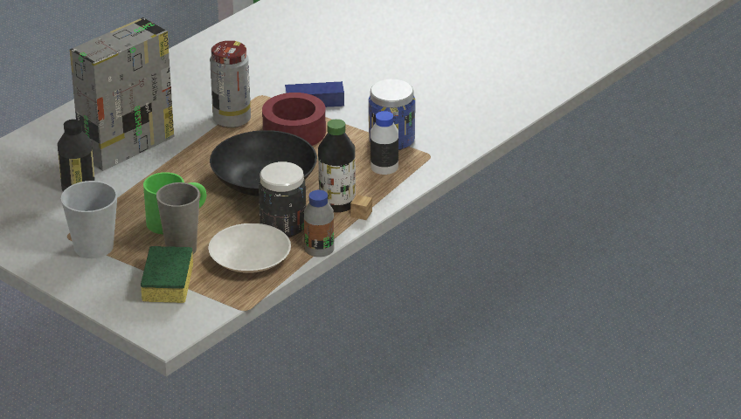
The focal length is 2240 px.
<question>What's the depth of the bottle at (337, 166) in this frame? (Unit: meters) Number only.</question>
<answer>3.67</answer>
<question>Please report the distance between the lens and pixel (399, 44). (Unit: meters) Number only.</question>
<answer>4.18</answer>
<question>The box at (123, 91) is how far from the camera? (Unit: meters) Number only.</question>
<answer>3.78</answer>
